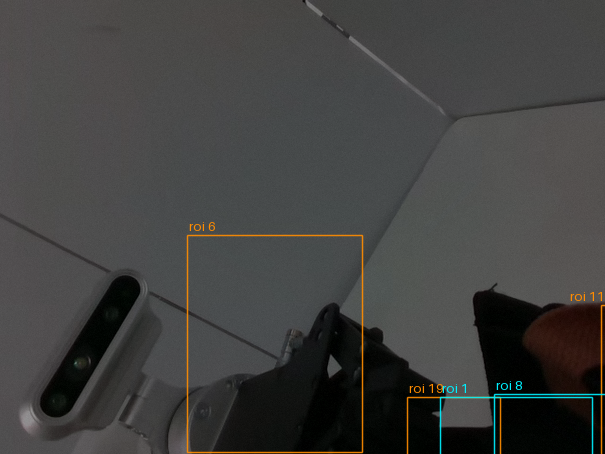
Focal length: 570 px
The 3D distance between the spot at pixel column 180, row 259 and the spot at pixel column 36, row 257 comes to 16 centimeters.
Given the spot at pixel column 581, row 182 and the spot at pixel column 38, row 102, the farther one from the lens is the spot at pixel column 38, row 102.
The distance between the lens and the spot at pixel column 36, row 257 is 66 centimeters.
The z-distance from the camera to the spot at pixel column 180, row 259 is 71 centimeters.
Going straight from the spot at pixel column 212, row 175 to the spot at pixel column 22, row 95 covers 22 centimeters.
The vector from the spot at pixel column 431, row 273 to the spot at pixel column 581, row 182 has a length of 19 centimeters.
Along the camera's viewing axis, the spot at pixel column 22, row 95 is 63 centimeters out.
